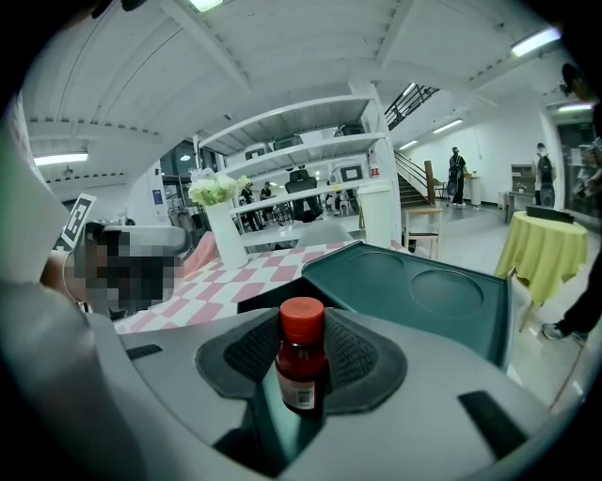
the small bottle near (x=302, y=356) ↔ the point at (x=293, y=135) distance (cm)	164
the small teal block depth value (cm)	no small teal block visible
